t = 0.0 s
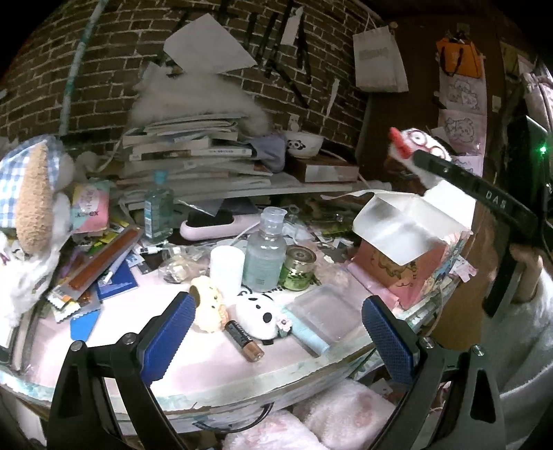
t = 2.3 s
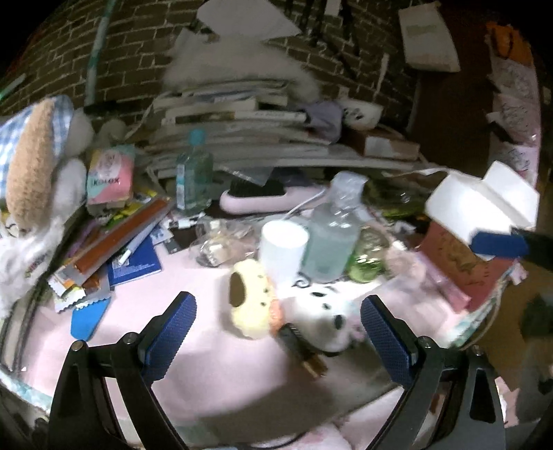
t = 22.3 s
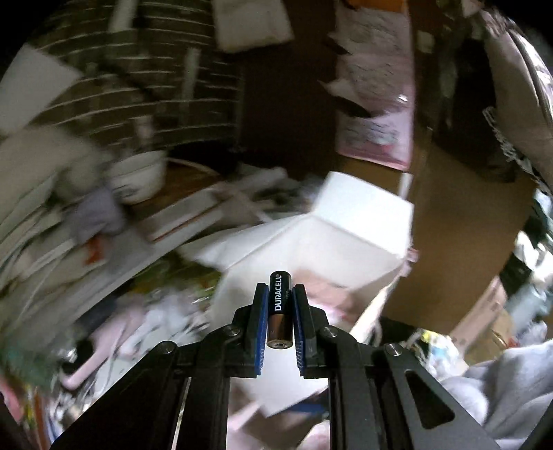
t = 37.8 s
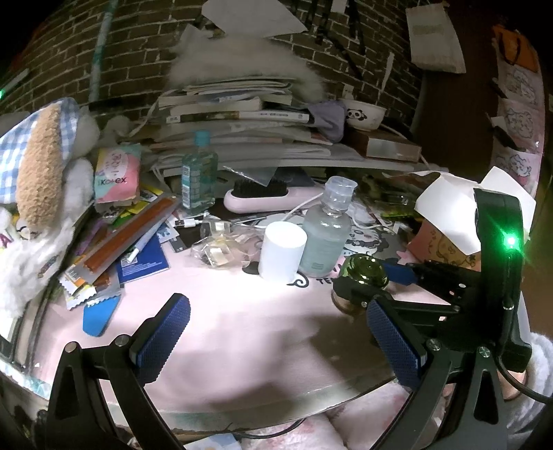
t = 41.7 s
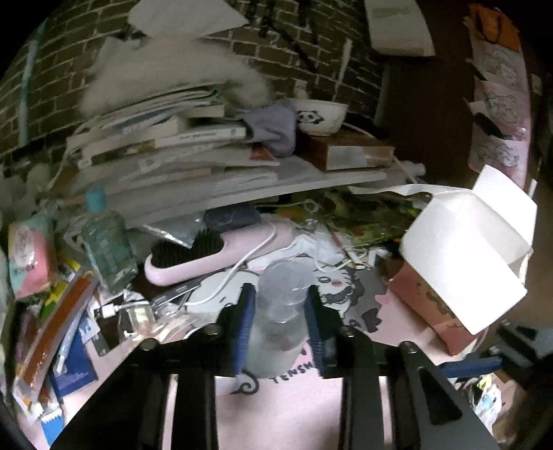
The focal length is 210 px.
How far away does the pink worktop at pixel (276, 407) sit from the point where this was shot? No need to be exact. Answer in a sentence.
The photo places the pink worktop at pixel (276, 407) at a depth of 126 millimetres.

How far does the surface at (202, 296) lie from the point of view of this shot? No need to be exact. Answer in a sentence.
Relative to the camera, the surface at (202, 296) sits at a depth of 209 millimetres.

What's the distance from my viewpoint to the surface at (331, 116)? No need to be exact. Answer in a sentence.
The z-distance from the camera to the surface at (331, 116) is 299 millimetres.

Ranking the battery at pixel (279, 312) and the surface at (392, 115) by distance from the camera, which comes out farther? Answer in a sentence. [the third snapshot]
Looking at the battery at pixel (279, 312) and the surface at (392, 115), the one further back is the surface at (392, 115).

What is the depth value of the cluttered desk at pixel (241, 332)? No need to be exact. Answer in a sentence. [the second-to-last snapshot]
The estimated depth of the cluttered desk at pixel (241, 332) from the camera is 160 millimetres.

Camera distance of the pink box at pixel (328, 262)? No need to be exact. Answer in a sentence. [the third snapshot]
From the lens, the pink box at pixel (328, 262) is about 315 millimetres away.

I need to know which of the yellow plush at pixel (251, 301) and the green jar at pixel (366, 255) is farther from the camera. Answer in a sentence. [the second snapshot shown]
Between the yellow plush at pixel (251, 301) and the green jar at pixel (366, 255), the more distant from the lens is the green jar.

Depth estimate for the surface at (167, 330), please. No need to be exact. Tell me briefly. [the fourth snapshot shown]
The surface at (167, 330) sits 80 millimetres from the camera.

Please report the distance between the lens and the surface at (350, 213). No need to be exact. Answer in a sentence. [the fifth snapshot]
The estimated depth of the surface at (350, 213) from the camera is 379 millimetres.

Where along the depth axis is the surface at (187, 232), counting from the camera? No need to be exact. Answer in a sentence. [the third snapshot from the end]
The surface at (187, 232) has a depth from the camera of 331 millimetres.

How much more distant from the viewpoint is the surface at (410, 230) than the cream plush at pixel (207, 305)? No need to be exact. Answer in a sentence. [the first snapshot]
The distance from the camera to the surface at (410, 230) exceeds that to the cream plush at pixel (207, 305) by 42 millimetres.

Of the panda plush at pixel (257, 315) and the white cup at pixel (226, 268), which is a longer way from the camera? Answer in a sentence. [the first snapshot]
Of the panda plush at pixel (257, 315) and the white cup at pixel (226, 268), the one farther from the camera is the white cup.

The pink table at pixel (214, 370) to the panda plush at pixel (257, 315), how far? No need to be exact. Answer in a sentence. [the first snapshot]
The distance from the pink table at pixel (214, 370) to the panda plush at pixel (257, 315) is 69 millimetres.

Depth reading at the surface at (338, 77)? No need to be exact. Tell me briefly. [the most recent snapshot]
The depth of the surface at (338, 77) is 543 millimetres.

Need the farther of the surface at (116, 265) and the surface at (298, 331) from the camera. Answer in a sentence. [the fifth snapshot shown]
Ranking the surface at (116, 265) and the surface at (298, 331) by depth, the farther comes out as the surface at (116, 265).

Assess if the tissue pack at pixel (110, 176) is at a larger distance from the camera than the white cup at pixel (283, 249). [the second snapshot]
yes

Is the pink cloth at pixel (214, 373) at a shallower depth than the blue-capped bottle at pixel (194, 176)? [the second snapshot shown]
yes

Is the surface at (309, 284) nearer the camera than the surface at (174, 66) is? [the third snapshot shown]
yes

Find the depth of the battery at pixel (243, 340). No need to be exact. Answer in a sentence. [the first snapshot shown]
From the lens, the battery at pixel (243, 340) is about 182 millimetres away.

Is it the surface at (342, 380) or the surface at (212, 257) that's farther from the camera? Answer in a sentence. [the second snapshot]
Of the surface at (342, 380) and the surface at (212, 257), the one with the larger depth is the surface at (212, 257).

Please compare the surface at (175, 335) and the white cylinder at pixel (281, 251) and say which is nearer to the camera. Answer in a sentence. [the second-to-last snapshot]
Between the white cylinder at pixel (281, 251) and the surface at (175, 335), the nearer to the camera turns out to be the surface at (175, 335).

